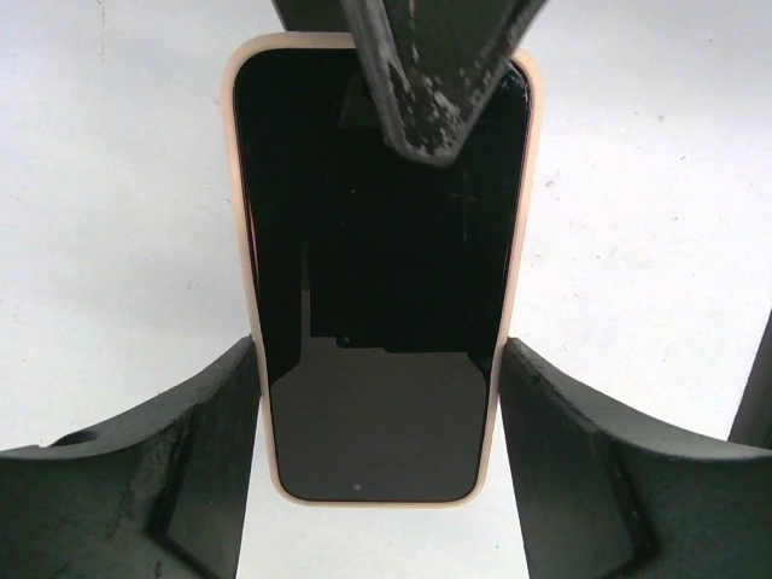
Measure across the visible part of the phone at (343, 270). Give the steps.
True size ≈ 7.4 cm
Endpoints: (242, 259), (514, 290)
Size in the image = sqrt((514 - 242)^2 + (290 - 259)^2) = 274 px
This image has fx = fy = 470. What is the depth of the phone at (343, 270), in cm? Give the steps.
Depth = focal length * true size / size in the image = 470 * 7.4 / 274 = 12.7 cm
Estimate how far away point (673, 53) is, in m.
0.24
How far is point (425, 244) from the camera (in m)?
0.12
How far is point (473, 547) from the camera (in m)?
0.30
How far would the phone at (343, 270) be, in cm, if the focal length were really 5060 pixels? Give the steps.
Depth = focal length * true size / size in the image = 5060 * 7.4 / 274 = 136.7 cm
